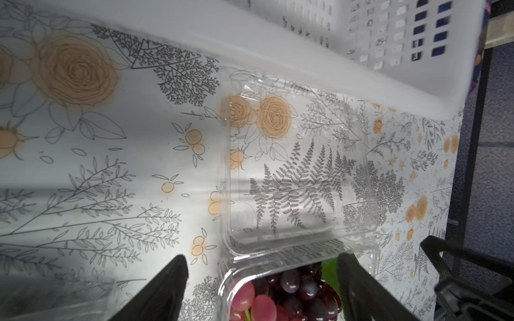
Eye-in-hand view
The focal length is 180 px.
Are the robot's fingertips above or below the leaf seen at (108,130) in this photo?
below
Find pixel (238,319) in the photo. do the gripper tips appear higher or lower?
higher
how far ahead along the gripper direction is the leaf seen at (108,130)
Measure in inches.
2.2
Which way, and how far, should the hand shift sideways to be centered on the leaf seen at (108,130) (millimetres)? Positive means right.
-104
